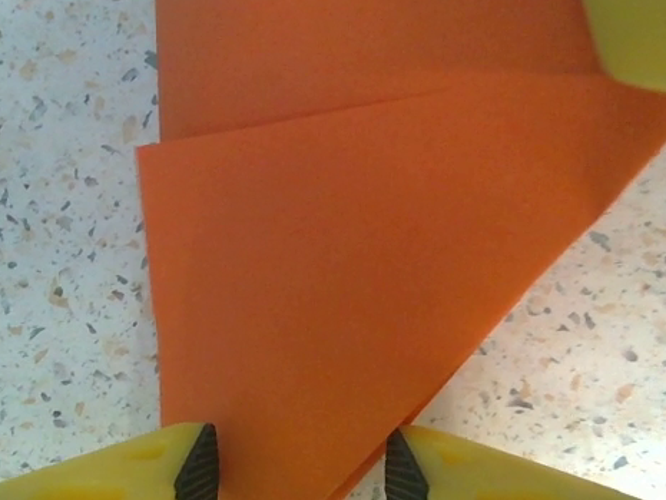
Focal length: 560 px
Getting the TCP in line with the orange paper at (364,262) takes 1.2 centimeters to the right and 2.0 centimeters up.
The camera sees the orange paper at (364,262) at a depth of 11.0 centimeters.
